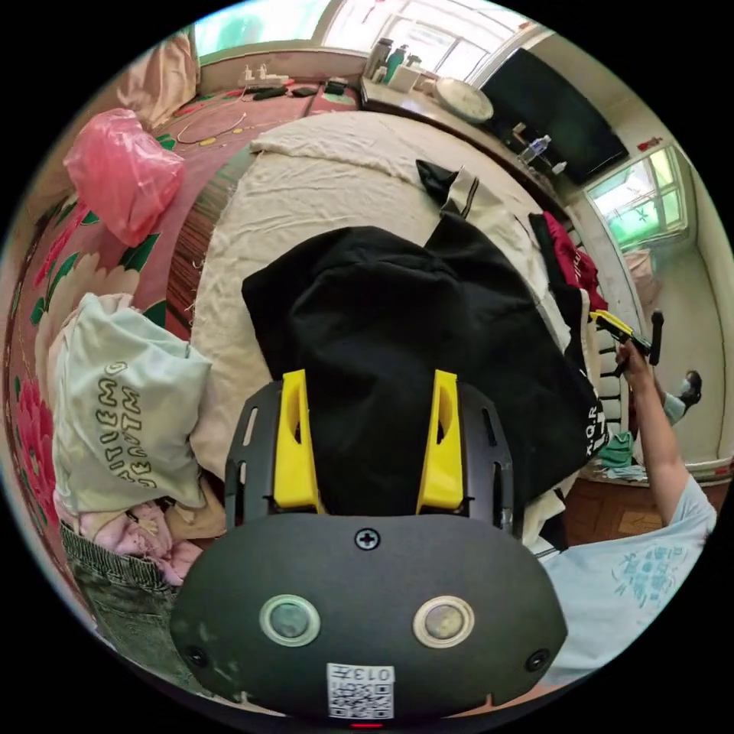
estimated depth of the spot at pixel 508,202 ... 439 millimetres
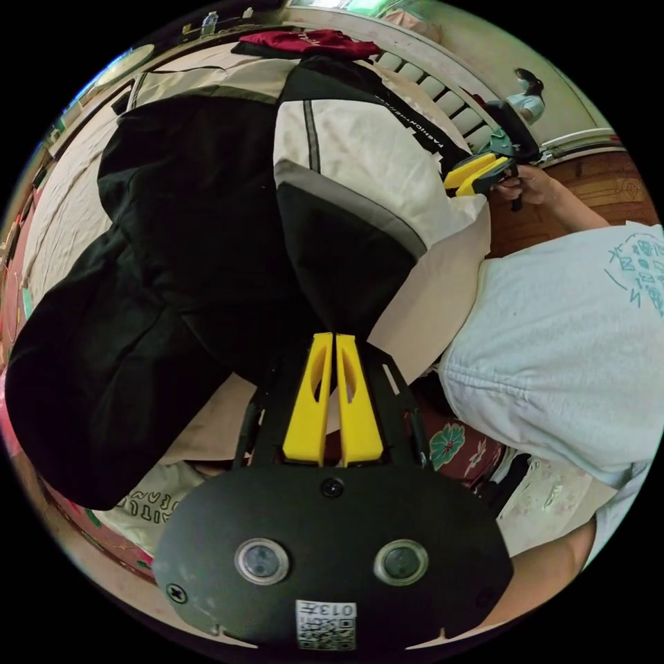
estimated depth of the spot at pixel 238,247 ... 145 millimetres
